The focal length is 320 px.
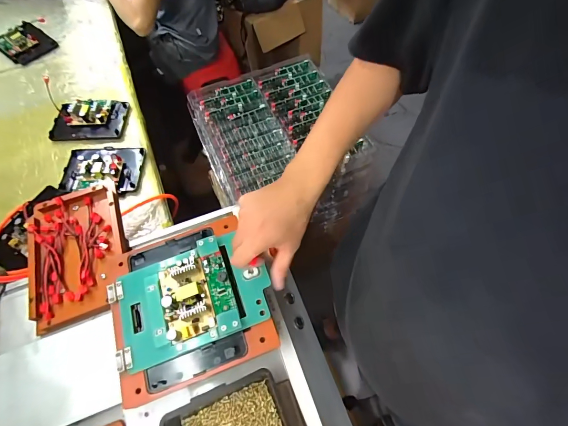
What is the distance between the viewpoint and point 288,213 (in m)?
0.407

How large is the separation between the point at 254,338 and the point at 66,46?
1110 millimetres

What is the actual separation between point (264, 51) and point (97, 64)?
686mm

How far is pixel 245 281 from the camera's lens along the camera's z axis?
1.449 ft

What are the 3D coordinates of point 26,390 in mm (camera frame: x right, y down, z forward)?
(-344, 236, 441)

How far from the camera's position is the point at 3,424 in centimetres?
42.3

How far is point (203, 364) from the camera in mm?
414

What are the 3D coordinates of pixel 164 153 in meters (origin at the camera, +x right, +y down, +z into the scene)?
(-0.530, -0.264, 1.423)

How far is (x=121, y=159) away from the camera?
0.777 m

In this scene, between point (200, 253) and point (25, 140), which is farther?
point (25, 140)

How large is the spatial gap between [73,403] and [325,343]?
1010mm

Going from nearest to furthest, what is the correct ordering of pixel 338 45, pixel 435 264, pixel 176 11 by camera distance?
pixel 435 264, pixel 176 11, pixel 338 45

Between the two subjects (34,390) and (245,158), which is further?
(245,158)

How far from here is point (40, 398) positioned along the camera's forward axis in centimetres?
43.7

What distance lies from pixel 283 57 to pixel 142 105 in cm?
66.0

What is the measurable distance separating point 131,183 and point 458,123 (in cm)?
71.9

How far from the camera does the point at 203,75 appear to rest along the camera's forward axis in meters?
1.393

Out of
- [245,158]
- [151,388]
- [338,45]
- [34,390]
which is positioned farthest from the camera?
[338,45]

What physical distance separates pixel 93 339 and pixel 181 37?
3.949ft

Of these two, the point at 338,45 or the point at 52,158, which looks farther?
the point at 338,45

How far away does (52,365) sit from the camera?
45.6 cm

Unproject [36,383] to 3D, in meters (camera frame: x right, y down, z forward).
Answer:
(-0.334, 0.229, 0.445)

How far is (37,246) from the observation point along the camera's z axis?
0.527 metres
